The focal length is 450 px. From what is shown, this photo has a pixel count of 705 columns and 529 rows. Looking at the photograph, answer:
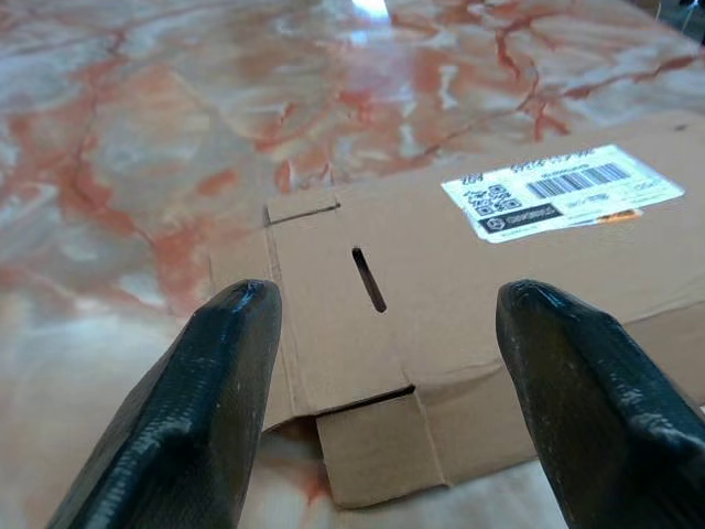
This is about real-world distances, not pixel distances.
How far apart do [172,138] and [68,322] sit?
0.153 meters

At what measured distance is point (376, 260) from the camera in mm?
175

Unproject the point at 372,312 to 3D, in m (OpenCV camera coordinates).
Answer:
(0.006, 0.017, 0.153)

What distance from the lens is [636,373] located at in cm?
6.1

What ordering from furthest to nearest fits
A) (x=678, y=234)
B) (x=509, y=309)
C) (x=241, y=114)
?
(x=241, y=114) → (x=678, y=234) → (x=509, y=309)

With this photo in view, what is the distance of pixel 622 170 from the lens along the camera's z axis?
212mm

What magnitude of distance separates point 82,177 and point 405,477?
0.253 m

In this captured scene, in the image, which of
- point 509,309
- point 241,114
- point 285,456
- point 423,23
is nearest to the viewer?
point 509,309

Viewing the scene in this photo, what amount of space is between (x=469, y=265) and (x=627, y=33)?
32.6 centimetres

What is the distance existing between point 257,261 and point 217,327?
0.416 ft

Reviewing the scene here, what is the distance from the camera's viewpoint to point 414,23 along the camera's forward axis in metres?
0.417

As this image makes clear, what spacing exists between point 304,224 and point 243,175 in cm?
7.2

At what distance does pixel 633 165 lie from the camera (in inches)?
8.39

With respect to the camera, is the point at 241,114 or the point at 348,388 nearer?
the point at 348,388

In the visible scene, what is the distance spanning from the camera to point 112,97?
1.148 feet

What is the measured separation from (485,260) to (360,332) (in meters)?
0.058

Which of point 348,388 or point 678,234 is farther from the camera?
point 678,234

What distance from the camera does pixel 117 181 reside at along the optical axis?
10.24 inches

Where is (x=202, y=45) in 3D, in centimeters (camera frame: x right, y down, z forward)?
(-14.6, -21.0, 42.5)

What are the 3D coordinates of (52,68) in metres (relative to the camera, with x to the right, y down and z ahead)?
(-0.282, -0.181, 0.412)

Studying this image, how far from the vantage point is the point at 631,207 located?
188mm

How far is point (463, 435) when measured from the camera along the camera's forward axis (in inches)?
5.09
